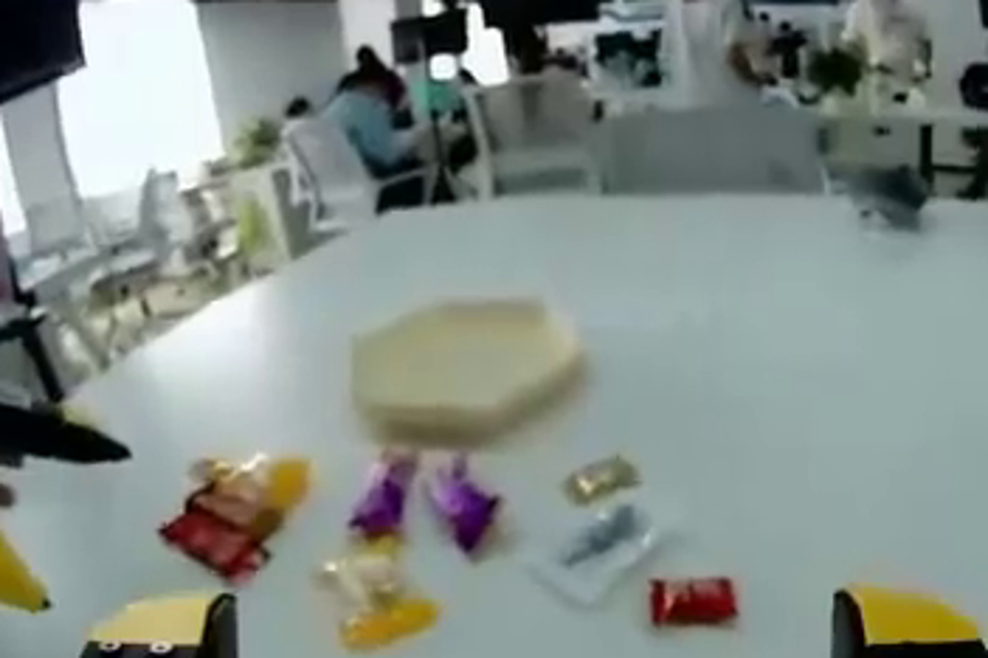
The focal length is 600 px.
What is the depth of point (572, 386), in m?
0.488
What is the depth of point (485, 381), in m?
0.502
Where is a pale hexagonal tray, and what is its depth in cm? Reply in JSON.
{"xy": [454, 372], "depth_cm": 52.3}
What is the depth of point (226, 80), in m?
4.893
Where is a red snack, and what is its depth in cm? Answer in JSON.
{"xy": [679, 597], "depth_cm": 25.8}
